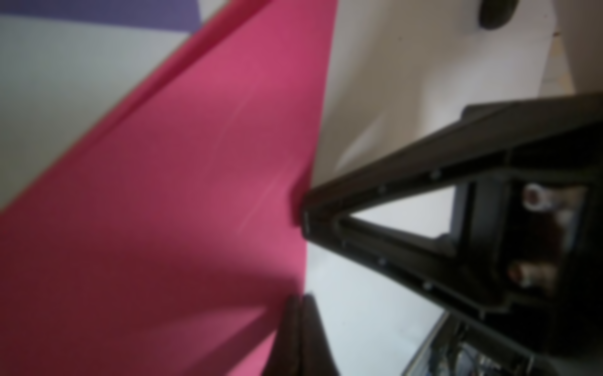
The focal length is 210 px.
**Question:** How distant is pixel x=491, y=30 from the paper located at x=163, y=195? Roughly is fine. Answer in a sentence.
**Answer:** The 3D distance between the paper located at x=163, y=195 and pixel x=491, y=30 comes to 10 inches.

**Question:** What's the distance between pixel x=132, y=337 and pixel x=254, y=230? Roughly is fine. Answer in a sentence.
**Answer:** The 3D distance between pixel x=132, y=337 and pixel x=254, y=230 comes to 2 inches.

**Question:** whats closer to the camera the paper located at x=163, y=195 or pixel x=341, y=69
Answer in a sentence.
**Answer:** Of the paper located at x=163, y=195 and pixel x=341, y=69, nearest the camera position is the paper located at x=163, y=195.

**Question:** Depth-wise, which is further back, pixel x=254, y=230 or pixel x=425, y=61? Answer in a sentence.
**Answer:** Seen from the camera, of pixel x=254, y=230 and pixel x=425, y=61 the further one is pixel x=425, y=61.

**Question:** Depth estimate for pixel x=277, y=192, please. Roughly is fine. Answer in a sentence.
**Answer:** Relative to the camera, pixel x=277, y=192 sits at a depth of 3 inches.

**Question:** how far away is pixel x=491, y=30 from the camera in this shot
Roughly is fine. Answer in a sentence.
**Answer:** The depth of pixel x=491, y=30 is 7 inches.

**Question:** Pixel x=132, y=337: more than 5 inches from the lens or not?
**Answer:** No

